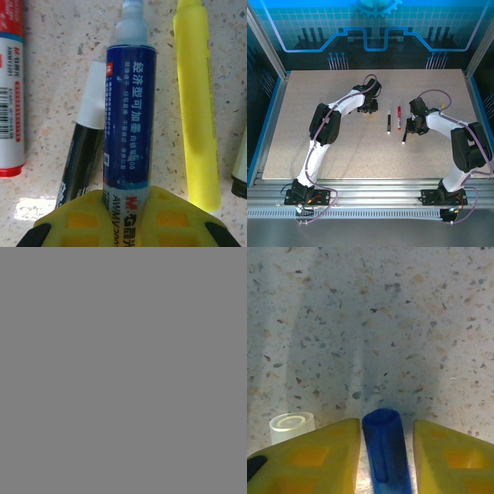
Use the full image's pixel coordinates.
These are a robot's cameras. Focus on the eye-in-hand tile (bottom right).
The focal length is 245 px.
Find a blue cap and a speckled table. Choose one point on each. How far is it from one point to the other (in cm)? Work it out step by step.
Blue cap: at (384, 444), depth ≈ 8.9 cm
Speckled table: at (433, 287), depth ≈ 9.2 cm
Offset across the image ≈ 6.1 cm
Depth offset = 9.2 − 8.9 = 0.3 cm
Distance = √(offset across the image² + depth offset²) = √(6.1² + 0.3²) = 6.1 cm
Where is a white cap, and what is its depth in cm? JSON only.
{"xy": [292, 424], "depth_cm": 9.1}
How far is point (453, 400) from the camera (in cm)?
9.9
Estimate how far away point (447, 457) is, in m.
0.07
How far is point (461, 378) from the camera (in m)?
0.10
